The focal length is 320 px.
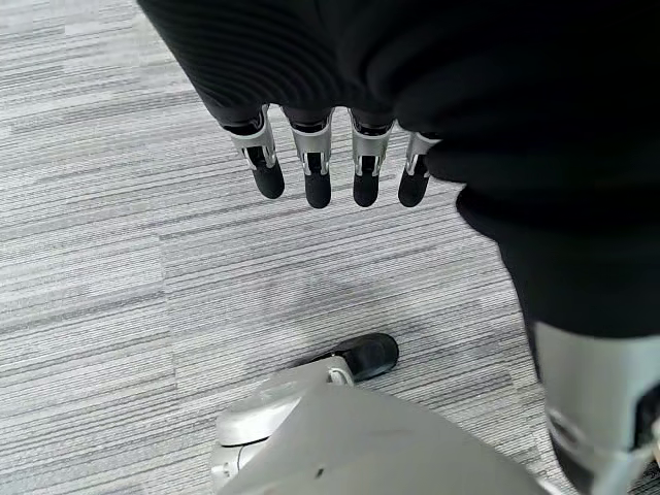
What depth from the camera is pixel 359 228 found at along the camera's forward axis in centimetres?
58.9

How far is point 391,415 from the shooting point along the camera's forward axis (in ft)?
0.63

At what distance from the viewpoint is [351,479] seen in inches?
5.57

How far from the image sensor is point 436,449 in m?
0.15

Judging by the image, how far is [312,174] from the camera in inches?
7.03

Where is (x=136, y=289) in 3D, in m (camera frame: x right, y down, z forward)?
(-0.331, 0.038, 0.534)

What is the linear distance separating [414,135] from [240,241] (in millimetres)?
471

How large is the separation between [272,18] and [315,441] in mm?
188

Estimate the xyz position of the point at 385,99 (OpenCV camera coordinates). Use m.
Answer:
(0.010, -0.036, 0.070)

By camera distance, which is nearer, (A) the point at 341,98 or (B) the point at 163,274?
(A) the point at 341,98

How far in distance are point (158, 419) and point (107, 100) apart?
23.06 inches

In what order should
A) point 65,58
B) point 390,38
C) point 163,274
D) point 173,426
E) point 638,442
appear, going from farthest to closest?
point 65,58
point 163,274
point 173,426
point 638,442
point 390,38

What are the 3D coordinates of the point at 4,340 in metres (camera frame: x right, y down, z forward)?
(-0.521, 0.117, 0.502)

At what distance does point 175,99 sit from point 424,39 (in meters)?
0.72

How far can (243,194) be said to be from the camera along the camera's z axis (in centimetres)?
58.8

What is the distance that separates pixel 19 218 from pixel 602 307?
2.541ft

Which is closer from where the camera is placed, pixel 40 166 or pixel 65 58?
pixel 40 166

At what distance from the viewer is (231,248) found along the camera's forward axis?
56.2cm

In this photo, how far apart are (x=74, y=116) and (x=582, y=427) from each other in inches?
32.53

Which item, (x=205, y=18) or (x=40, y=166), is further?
(x=40, y=166)

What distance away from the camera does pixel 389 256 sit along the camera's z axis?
57.9 cm

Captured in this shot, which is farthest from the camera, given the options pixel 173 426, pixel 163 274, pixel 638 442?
pixel 163 274

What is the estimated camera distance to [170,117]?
616 mm
